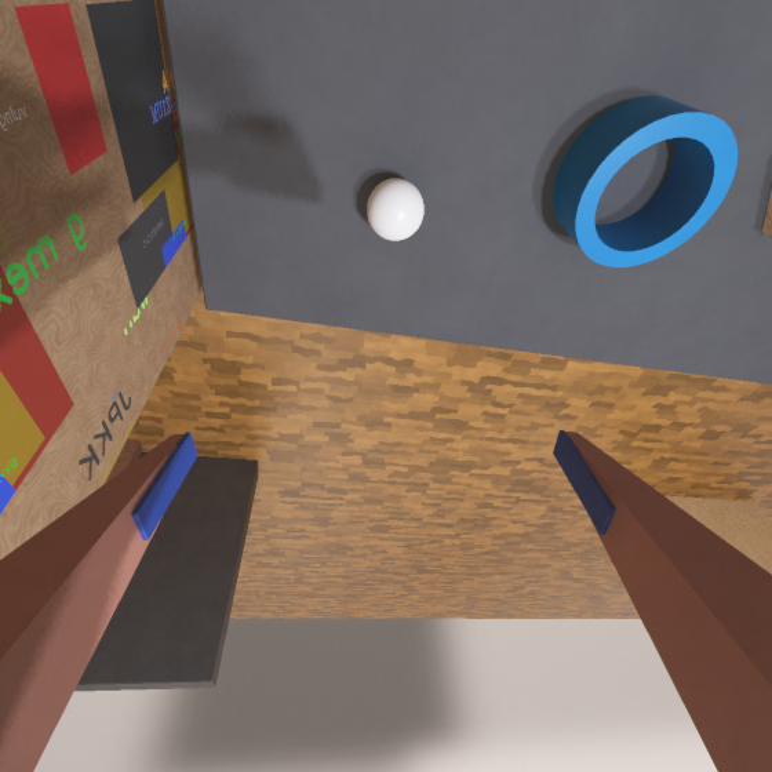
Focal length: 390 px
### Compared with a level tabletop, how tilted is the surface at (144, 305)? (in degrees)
about 90°

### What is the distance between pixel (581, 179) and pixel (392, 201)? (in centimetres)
about 13.1 centimetres

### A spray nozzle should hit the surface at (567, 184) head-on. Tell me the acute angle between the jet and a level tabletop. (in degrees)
about 0°

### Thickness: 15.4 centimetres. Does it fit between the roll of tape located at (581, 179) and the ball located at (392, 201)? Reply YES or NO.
NO

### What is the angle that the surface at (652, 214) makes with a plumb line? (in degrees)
about 0°

